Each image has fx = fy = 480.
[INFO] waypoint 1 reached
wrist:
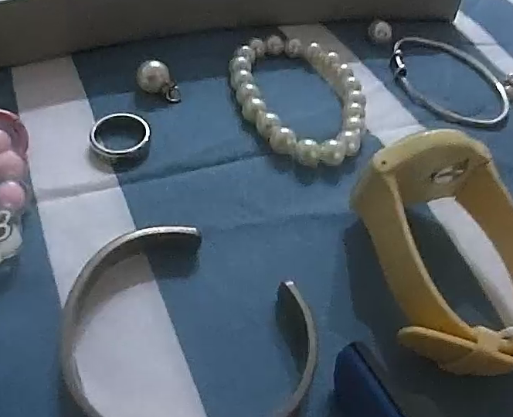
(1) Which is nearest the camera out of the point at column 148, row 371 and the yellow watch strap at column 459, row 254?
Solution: the point at column 148, row 371
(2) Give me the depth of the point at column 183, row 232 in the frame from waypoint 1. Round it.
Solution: about 14 centimetres
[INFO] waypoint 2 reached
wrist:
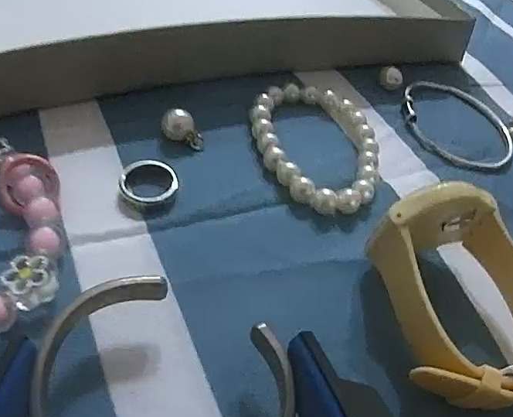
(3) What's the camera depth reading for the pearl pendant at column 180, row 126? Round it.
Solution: about 19 centimetres
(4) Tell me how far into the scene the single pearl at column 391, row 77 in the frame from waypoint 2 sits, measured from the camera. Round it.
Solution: about 25 centimetres
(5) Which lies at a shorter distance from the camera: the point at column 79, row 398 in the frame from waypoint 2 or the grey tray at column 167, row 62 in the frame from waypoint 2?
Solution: the point at column 79, row 398 in the frame from waypoint 2
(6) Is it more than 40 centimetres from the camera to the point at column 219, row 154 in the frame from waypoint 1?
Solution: no
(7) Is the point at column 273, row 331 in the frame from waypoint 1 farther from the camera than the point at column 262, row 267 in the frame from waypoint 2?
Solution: no
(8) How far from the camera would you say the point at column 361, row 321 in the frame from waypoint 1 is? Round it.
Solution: about 14 centimetres
